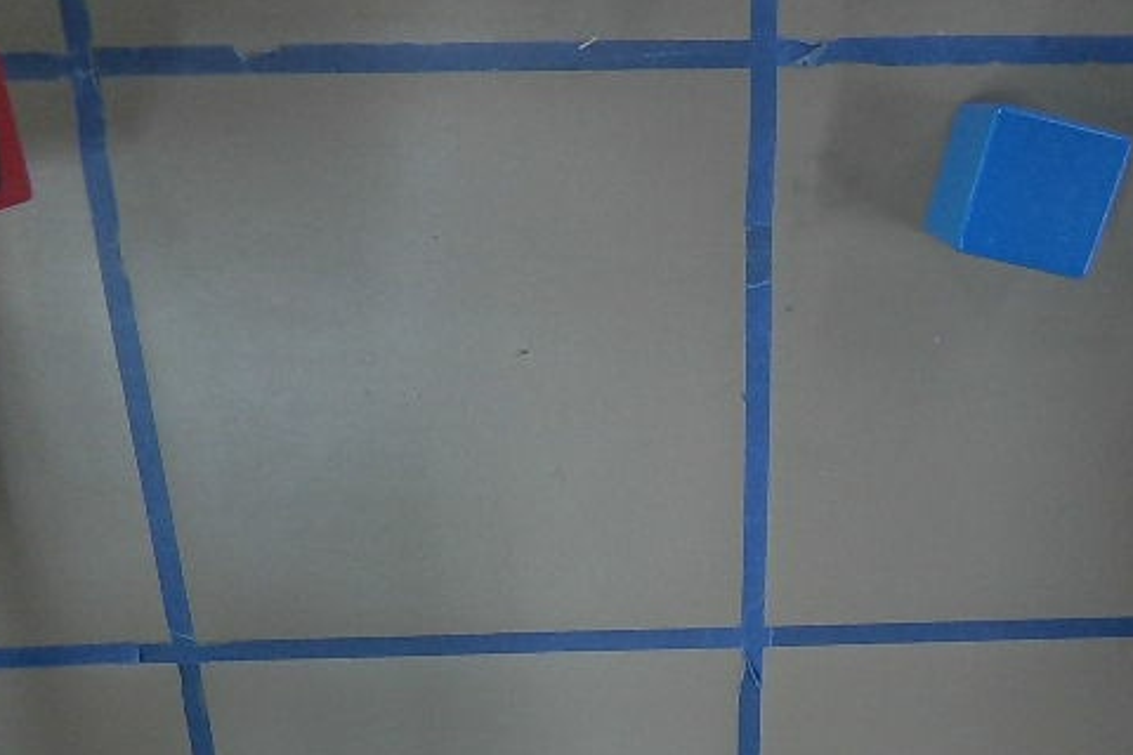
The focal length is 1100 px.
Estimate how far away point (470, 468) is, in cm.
45.2
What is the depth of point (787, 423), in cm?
45.0
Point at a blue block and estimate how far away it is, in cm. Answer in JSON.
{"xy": [1030, 180], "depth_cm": 37.1}
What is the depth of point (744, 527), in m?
0.465
